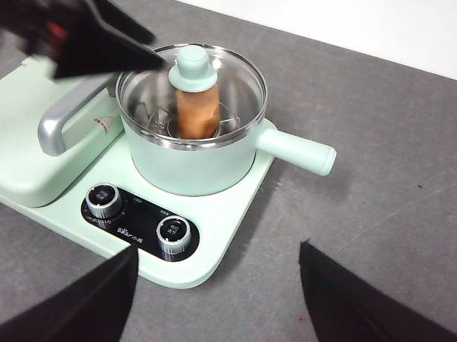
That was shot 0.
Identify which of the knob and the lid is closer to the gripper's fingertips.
The knob
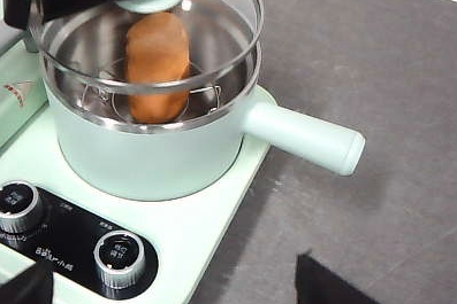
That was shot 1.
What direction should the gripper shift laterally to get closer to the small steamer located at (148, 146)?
Left
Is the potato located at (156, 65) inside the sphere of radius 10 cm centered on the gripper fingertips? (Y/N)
N
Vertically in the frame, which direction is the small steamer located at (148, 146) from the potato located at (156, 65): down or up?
Down
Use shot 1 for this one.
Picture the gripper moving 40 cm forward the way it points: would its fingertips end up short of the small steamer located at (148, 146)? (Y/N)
N
